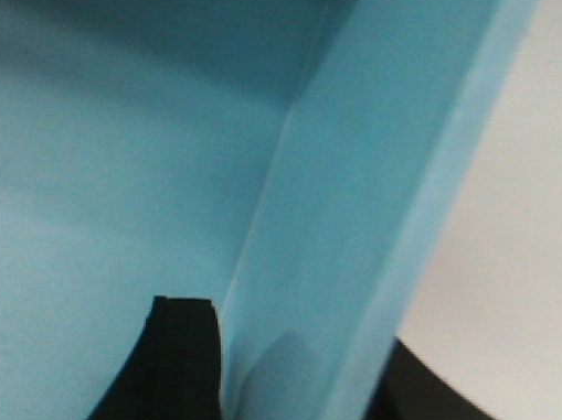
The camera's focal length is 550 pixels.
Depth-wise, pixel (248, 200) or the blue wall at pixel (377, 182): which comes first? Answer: Out of pixel (248, 200) and the blue wall at pixel (377, 182), closest to the camera is the blue wall at pixel (377, 182).
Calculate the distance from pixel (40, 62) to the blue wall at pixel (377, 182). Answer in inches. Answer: In the real scene, pixel (40, 62) and the blue wall at pixel (377, 182) are separated by 4.7 in, point to point.
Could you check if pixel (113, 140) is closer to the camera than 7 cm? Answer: no
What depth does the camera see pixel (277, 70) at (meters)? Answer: In this image, the depth of pixel (277, 70) is roughly 0.156 m.
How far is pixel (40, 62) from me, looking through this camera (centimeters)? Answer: Pixel (40, 62) is at a depth of 15.2 cm.
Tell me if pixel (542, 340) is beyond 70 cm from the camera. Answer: no
